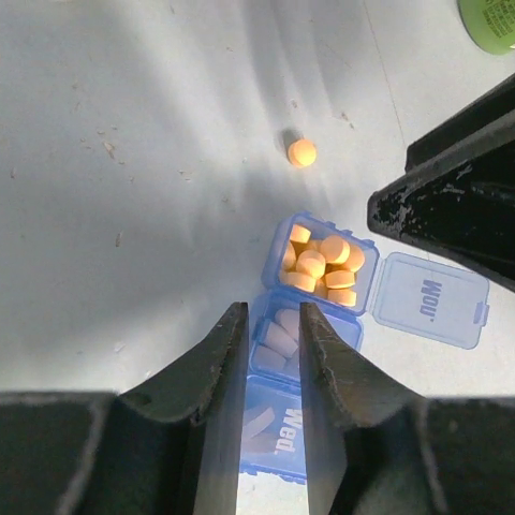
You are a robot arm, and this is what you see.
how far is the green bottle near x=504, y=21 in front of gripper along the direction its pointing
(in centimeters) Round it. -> ~15 cm
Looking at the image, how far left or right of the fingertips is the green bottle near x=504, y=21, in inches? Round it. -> Right 4 in
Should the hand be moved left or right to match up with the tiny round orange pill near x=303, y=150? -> Right
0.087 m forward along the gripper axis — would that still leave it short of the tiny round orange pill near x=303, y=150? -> No
